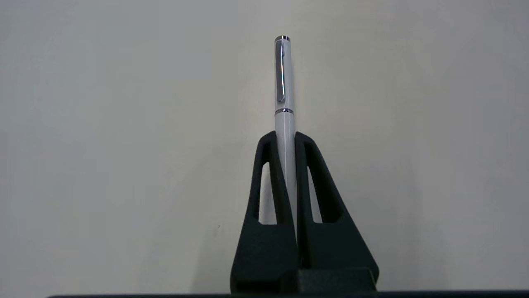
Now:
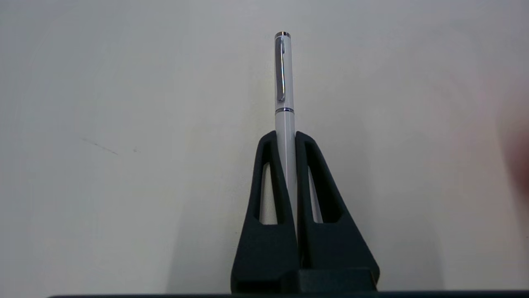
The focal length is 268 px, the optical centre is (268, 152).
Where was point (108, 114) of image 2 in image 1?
out of view
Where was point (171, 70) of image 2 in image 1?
out of view
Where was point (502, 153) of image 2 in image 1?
out of view
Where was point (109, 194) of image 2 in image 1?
out of view
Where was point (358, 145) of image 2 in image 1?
out of view
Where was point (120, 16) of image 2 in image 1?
out of view
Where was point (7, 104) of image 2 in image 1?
out of view
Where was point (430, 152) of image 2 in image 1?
out of view
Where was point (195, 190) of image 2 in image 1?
out of view
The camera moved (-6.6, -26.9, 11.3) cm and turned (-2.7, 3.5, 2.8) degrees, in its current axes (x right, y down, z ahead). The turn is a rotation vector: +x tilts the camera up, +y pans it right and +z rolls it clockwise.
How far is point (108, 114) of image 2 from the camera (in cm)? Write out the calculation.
Same point in image 1: out of view, so can't triangulate
Estimated depth ≈ 13.4 cm
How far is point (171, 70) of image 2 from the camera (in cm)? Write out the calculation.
Same point in image 1: out of view, so can't triangulate
Estimated depth ≈ 14.3 cm
